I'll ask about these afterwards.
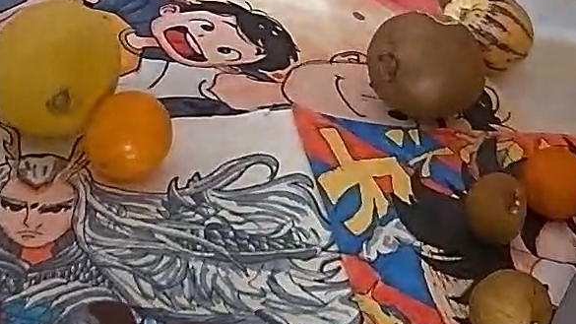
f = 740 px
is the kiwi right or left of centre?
Right
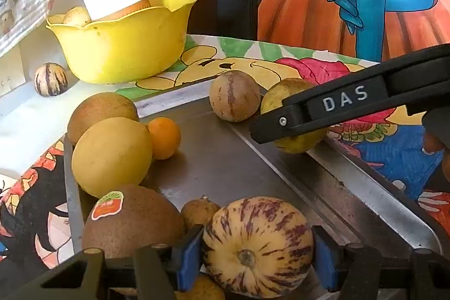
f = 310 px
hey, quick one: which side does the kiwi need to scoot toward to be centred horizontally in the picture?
Right
